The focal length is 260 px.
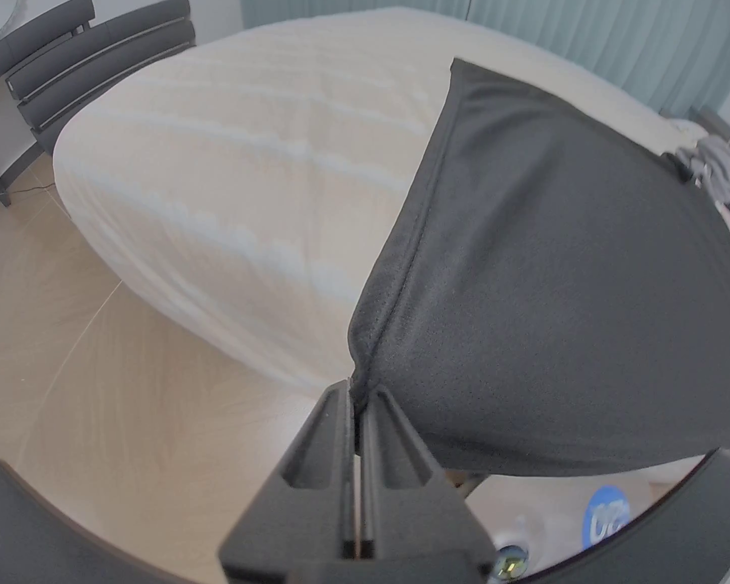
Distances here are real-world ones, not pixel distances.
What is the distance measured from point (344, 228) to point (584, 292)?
0.144m

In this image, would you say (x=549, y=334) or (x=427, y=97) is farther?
(x=427, y=97)

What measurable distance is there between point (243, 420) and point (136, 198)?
1.454 feet

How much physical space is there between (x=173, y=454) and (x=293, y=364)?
438 mm

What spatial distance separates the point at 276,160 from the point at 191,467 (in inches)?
22.27

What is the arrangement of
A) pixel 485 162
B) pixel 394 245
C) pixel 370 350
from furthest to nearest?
1. pixel 485 162
2. pixel 394 245
3. pixel 370 350

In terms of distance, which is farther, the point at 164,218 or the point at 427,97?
the point at 427,97

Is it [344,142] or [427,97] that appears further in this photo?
[427,97]

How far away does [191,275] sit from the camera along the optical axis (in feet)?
0.587

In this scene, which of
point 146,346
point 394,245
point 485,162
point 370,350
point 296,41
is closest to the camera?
point 370,350

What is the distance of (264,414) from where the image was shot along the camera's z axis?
1.528 ft

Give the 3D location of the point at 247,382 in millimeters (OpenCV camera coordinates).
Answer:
(-230, 185, 487)

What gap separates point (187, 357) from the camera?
0.487 m

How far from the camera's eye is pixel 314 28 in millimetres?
358

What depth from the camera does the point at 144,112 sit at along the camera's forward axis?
0.177m

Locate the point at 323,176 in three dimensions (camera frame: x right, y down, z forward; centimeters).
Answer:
(-2.6, -7.1, 15.1)

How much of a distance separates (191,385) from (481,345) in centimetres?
56.3

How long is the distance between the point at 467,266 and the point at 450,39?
0.624 m

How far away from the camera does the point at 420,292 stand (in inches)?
4.85

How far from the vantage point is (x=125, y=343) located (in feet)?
1.551

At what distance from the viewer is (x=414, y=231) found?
0.444 feet

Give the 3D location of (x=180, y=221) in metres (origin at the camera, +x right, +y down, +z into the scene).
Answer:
(-0.122, -0.043, 0.145)

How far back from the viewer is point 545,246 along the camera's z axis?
0.135 meters
